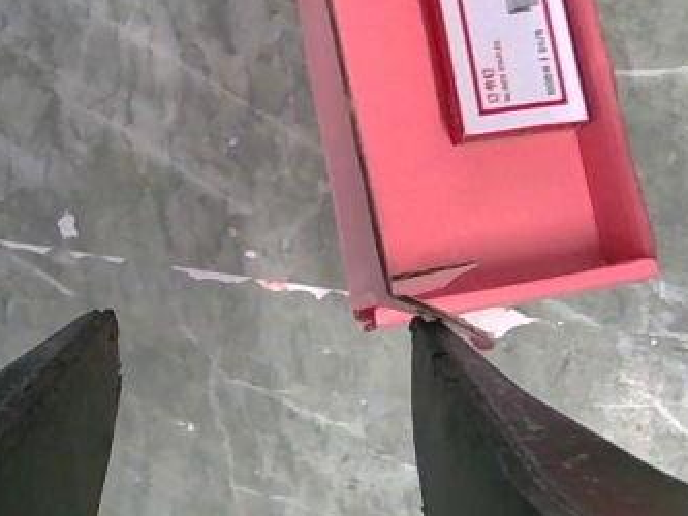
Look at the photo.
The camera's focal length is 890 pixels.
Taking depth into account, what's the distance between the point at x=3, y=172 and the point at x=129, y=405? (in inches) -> 3.4
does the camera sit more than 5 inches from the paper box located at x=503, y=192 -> yep
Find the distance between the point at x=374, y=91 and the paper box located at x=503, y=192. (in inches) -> 2.0
